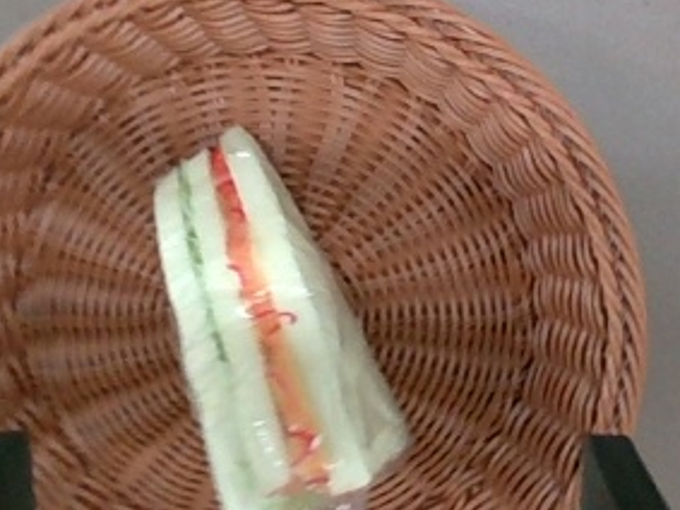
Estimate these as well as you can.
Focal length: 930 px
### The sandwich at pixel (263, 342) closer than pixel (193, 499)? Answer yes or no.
yes

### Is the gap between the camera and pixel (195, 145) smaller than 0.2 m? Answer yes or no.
no

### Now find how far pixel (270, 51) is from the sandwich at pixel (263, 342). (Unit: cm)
12.8

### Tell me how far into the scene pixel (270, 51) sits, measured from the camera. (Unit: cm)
38.0

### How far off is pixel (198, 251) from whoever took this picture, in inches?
13.6

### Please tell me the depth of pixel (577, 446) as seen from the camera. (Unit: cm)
37.1

